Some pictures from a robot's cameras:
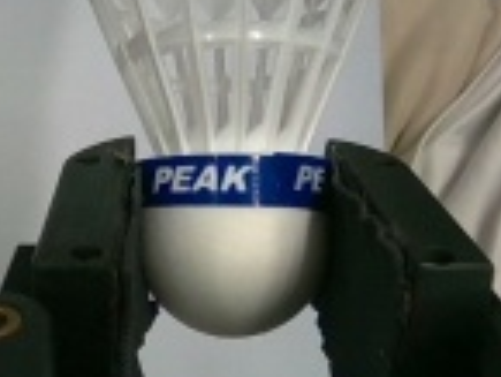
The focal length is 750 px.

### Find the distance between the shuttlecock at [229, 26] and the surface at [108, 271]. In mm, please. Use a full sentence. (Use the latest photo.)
Going straight from the shuttlecock at [229, 26] to the surface at [108, 271] covers 30 millimeters.

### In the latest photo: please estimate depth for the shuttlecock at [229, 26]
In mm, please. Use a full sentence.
Looking through the camera, the shuttlecock at [229, 26] is about 83 millimeters away.

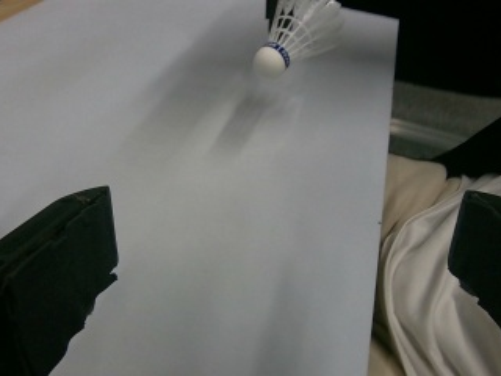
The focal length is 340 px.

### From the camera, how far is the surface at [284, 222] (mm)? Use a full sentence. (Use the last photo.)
Measured from the camera, the surface at [284, 222] is 256 millimeters away.

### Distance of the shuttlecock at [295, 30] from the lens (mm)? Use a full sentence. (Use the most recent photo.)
The distance from the camera to the shuttlecock at [295, 30] is 266 millimeters.

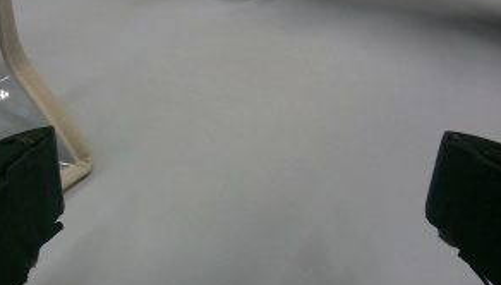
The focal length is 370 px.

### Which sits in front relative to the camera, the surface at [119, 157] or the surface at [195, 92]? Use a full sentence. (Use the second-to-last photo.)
Of the surface at [195, 92] and the surface at [119, 157], the one nearer the lens is the surface at [119, 157].

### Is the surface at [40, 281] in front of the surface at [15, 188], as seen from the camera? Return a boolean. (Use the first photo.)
True

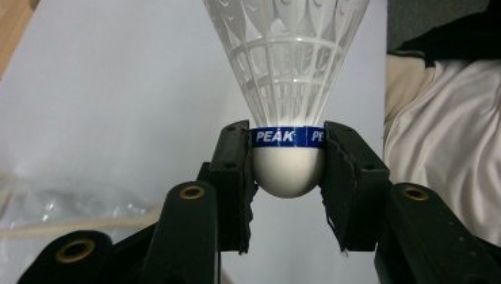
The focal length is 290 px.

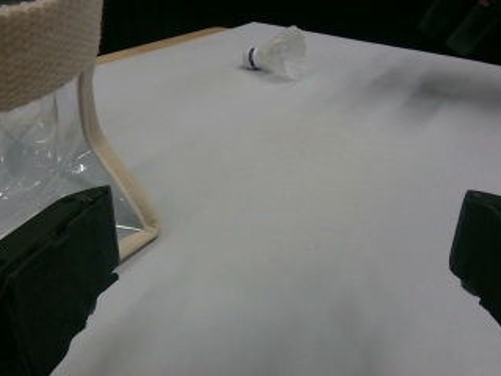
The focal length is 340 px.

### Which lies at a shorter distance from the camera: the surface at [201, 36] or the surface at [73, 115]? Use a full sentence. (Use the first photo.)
Out of the surface at [201, 36] and the surface at [73, 115], closest to the camera is the surface at [201, 36].

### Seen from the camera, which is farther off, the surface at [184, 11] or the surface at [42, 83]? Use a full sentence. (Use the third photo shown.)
Comparing the surface at [42, 83] and the surface at [184, 11], the more distant object is the surface at [184, 11].

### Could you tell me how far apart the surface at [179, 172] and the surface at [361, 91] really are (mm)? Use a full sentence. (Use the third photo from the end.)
The 3D distance between the surface at [179, 172] and the surface at [361, 91] comes to 154 millimeters.

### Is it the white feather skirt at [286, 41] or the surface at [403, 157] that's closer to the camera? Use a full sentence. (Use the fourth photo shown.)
Of the white feather skirt at [286, 41] and the surface at [403, 157], the lower depth value goes to the white feather skirt at [286, 41].

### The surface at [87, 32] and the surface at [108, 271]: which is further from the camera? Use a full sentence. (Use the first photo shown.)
Of the surface at [87, 32] and the surface at [108, 271], the more remote from the camera is the surface at [87, 32].

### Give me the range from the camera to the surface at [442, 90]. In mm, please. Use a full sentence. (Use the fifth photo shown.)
The z-distance from the camera to the surface at [442, 90] is 418 millimeters.

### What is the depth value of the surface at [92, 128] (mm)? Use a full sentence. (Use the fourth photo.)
The camera is separated from the surface at [92, 128] by 372 millimeters.

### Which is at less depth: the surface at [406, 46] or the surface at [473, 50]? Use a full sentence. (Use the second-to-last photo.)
Between the surface at [473, 50] and the surface at [406, 46], the nearer to the camera turns out to be the surface at [473, 50].

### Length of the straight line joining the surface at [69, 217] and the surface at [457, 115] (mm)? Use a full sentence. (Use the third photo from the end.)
The segment joining the surface at [69, 217] and the surface at [457, 115] has a length of 254 millimeters.

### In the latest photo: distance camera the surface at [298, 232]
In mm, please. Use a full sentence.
Seen from the camera, the surface at [298, 232] lies at a depth of 212 millimeters.

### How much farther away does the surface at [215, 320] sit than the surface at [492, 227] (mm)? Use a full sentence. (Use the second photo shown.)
The surface at [215, 320] sits deeper in the scene than the surface at [492, 227], by 128 millimeters.

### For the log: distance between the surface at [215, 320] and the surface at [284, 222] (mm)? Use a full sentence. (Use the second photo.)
The 3D distance between the surface at [215, 320] and the surface at [284, 222] comes to 88 millimeters.

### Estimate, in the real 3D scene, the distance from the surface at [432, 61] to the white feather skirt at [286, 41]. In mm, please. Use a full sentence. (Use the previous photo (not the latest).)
distance from the surface at [432, 61] to the white feather skirt at [286, 41] is roughly 502 millimeters

